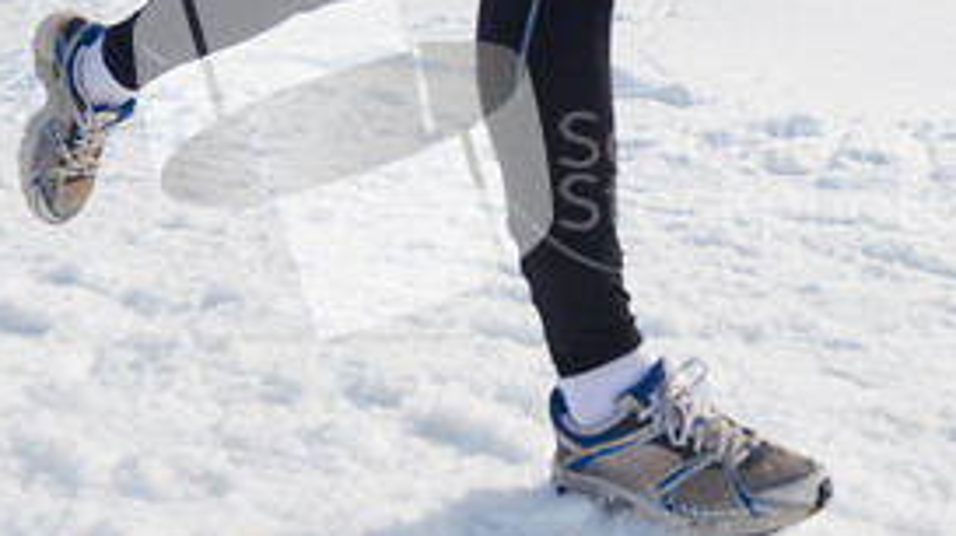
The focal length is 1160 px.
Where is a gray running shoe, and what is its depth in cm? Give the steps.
Pixel: (684, 464)
Endpoints: (555, 425), (824, 502)
Size in the image = sqrt((824 - 555)^2 + (502 - 425)^2) = 280 px
Actual size ≈ 29.7 cm
Distance from the camera = focal length * actual size / size in the image = 1160 * 29.7 / 280 = 123.0 cm
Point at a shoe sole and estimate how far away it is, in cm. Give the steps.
Pixel: (684, 520)
Endpoints: (555, 485), (821, 509)
Size in the image = sqrt((821 - 555)^2 + (509 - 485)^2) = 267 px
Actual size ≈ 28.7 cm
Distance from the camera = focal length * actual size / size in the image = 1160 * 28.7 / 267 = 124.7 cm
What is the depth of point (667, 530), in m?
1.222
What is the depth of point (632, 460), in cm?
123.4
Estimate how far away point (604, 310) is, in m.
1.232
